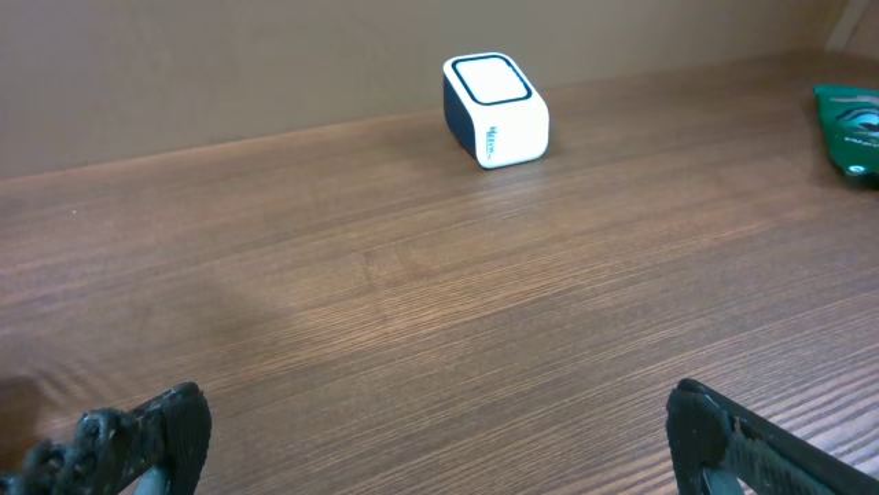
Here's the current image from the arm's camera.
Question: Distance the end effector must still advance to draw even with the small white box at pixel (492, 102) (millimeters)? No need to be exact.
Answer: About 415 millimeters.

Question: Where do I need to move, side to side and up and down, to be pointing at the small white box (millimeters)? No need to be exact.
Answer: Right 53 millimeters, then up 4 millimeters.

